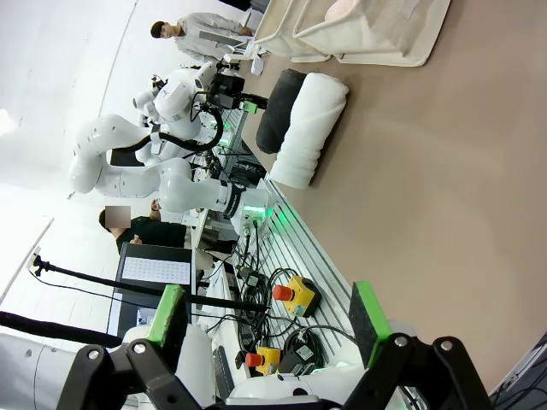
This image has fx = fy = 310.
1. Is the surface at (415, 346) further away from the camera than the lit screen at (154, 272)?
no
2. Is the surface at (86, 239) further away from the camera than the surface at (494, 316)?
yes
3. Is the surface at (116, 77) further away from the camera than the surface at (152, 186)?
yes
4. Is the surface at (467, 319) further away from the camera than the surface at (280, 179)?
no
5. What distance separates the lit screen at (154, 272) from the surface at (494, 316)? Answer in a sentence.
It comes to 138.3 cm.
